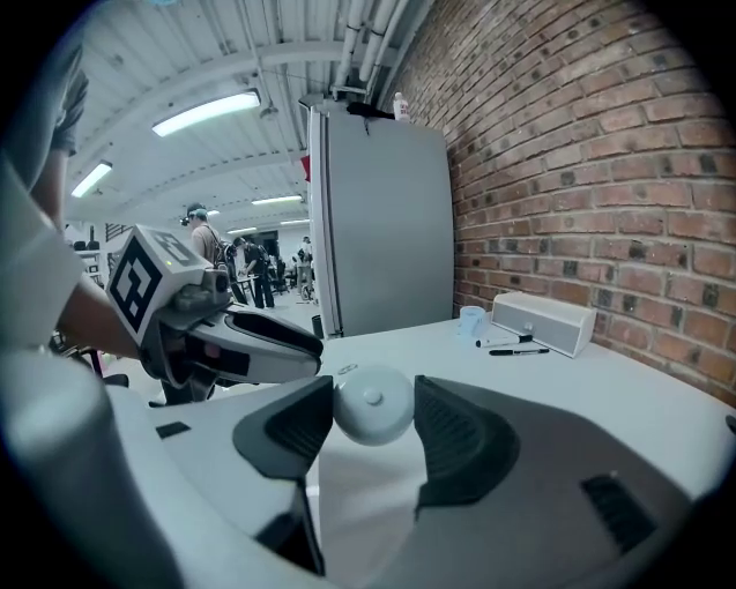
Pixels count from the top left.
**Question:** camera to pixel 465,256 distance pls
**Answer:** Close to 69.5 cm.

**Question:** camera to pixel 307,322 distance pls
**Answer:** Close to 262.4 cm.

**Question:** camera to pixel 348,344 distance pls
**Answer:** Close to 41.8 cm.

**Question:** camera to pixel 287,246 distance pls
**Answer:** Close to 395.5 cm.

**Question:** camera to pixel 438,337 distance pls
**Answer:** Close to 40.6 cm.

